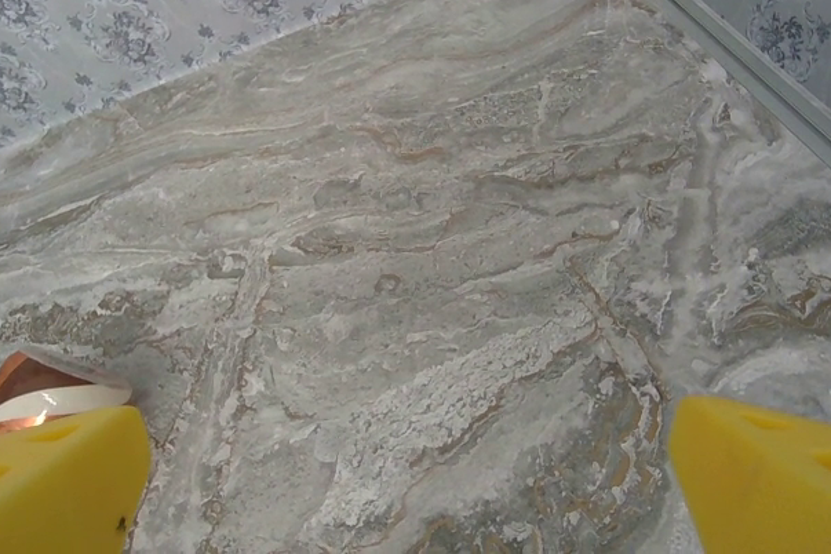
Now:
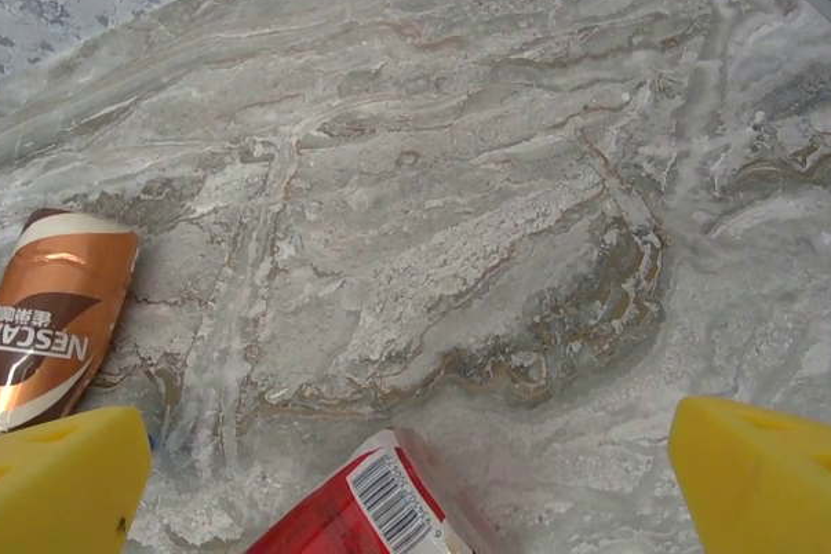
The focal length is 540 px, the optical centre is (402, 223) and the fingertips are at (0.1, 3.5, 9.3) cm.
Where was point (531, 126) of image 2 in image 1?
[517, 252]
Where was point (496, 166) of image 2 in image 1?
[482, 296]
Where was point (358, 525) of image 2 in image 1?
out of view
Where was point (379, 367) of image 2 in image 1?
[356, 534]
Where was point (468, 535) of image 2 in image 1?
out of view
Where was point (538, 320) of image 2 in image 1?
[531, 483]
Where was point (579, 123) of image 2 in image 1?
[568, 252]
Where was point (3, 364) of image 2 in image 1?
out of view
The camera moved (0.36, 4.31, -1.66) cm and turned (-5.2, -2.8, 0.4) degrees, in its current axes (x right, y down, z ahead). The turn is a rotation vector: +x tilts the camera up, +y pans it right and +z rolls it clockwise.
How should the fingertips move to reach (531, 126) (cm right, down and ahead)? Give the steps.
Same point in image 1: (517, 252)
Lens distortion: small
Without the rotation = (517, 252) rotated by (5.2, 2.8, -0.4) degrees = (545, 202)
Shift in y = 202 − 126 = 76 px
Pixels from centre = 202 − 223 = -21 px
Depth = (focal length × move down − pixels from centre × move ahead) ÷ shift = (540 × 4.31 − (-21) × (-1.66)) ÷ 76 = (2327.4 − 34.86) ÷ 76 = 2292.54 ÷ 76 = 30.2 cm
Right of the camera = (x − centre x) × depth ÷ focal length = (531 − 402) × 30.2 ÷ 540 = 7.2 cm
Down from the camera = (y − centre y) × depth ÷ focal length = (126 − 223) × 30.2 ÷ 540 = -5.4 cm
Offset = (right, down, depth) − fingertips = (7.2, -5.4, 30.2) − (0.1, 3.5, 9.3) = (7.1, -8.9, 20.9) cm
Between the fingers? no
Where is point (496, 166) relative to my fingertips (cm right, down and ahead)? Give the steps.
Same point in image 1: (482, 296)
Lens distortion: small
Without the rotation = (482, 296) rotated by (5.2, 2.8, -0.4) degrees = (509, 246)
Shift in y = 246 − 166 = 80 px
Pixels from centre = 246 − 223 = 23 px
Depth = (focal length × move down − pixels from centre × move ahead) ÷ shift = (540 × 4.31 − 23 × (-1.66)) ÷ 80 = (2327.4 − (-38.18)) ÷ 80 = 2365.58 ÷ 80 = 29.6 cm
Right of the camera = (x − centre x) × depth ÷ focal length = (496 − 402) × 29.6 ÷ 540 = 5.2 cm
Down from the camera = (y − centre y) × depth ÷ focal length = (166 − 223) × 29.6 ÷ 540 = -3.1 cm
Offset = (right, down, depth) − fingertips = (5.2, -3.1, 29.6) − (0.1, 3.5, 9.3) = (5.1, -6.6, 20.3) cm
Between the fingers? no
